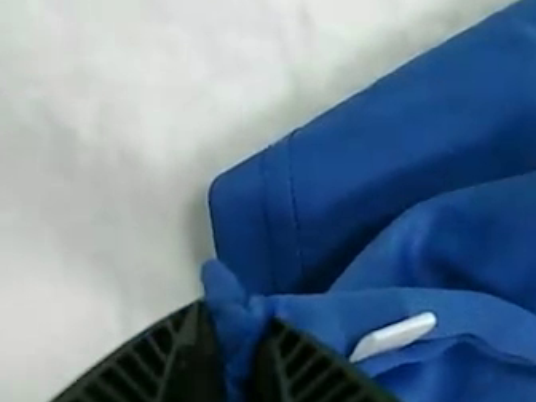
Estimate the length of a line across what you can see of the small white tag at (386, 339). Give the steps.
True size ≈ 1.8 cm
Edges: (353, 352), (437, 320)
Size in the image = √((437 - 353)² + (352 - 320)²) = 90 px
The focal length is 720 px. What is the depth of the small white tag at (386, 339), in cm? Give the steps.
Distance = focal length × true size / size in the image = 720 × 1.8 / 90 = 14.4 cm
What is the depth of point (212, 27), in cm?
17.5
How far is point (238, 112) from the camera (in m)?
0.18
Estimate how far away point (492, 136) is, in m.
0.16
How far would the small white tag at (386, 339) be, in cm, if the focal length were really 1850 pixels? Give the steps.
Distance = focal length × true size / size in the image = 1850 × 1.8 / 90 = 37.0 cm
